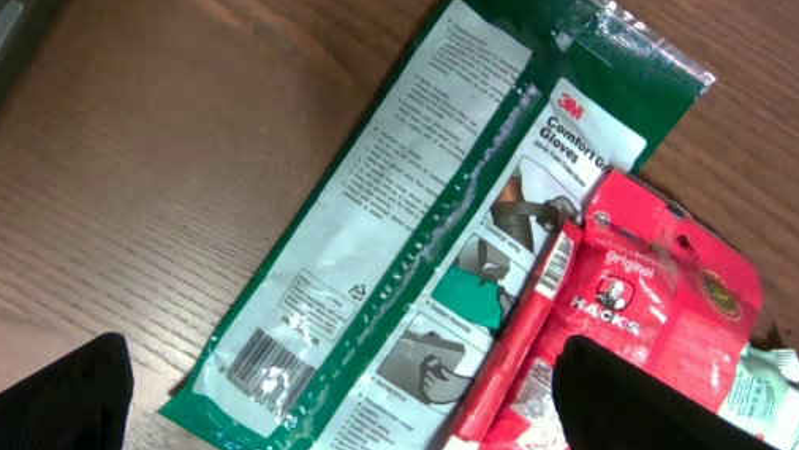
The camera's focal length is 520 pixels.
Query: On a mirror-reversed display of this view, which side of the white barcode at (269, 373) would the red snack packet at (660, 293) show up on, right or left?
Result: Left
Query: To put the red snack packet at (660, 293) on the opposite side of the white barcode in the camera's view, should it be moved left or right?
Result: Left
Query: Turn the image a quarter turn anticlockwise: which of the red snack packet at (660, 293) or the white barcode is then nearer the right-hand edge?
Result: The white barcode
